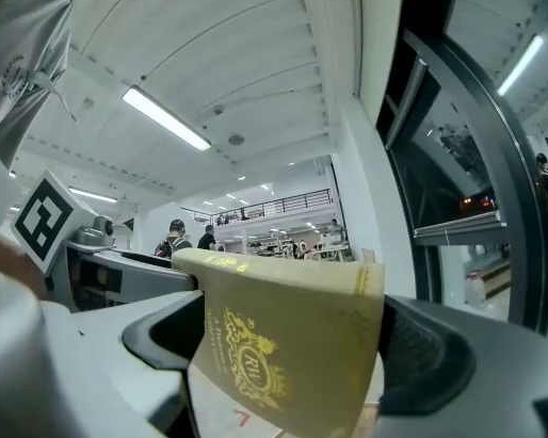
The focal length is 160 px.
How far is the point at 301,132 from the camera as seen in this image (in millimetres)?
2326

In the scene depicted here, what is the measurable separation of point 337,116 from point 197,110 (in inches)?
67.16

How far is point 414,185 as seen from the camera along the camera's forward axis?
0.912 metres

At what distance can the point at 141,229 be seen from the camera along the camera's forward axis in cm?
396.0

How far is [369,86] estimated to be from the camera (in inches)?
37.46

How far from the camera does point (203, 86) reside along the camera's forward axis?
1346mm

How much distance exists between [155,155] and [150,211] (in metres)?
2.920

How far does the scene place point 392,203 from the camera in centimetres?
108.1

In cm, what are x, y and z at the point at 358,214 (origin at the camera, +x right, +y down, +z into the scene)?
(104.0, -5.2, 181.3)

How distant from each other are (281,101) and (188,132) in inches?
46.03

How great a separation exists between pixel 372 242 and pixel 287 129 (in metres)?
1.948

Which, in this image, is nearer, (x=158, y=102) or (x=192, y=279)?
(x=192, y=279)

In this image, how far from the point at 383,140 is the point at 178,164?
10.394 ft

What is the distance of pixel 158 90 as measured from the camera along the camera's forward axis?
4.015ft

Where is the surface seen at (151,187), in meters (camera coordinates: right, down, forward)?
(-2.800, -0.723, 3.173)

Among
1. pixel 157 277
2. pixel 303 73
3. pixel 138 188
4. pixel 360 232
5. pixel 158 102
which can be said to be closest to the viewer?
pixel 157 277

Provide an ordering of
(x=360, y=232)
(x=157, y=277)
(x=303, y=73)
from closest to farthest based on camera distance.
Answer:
(x=157, y=277) → (x=303, y=73) → (x=360, y=232)

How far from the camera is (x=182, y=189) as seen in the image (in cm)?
352.9

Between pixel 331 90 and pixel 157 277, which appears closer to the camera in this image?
pixel 157 277

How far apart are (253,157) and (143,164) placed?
6.784 feet

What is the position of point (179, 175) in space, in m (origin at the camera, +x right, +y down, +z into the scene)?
(-1.980, -0.907, 3.052)

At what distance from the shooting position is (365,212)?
1464mm

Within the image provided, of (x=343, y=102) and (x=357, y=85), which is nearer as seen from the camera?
(x=357, y=85)
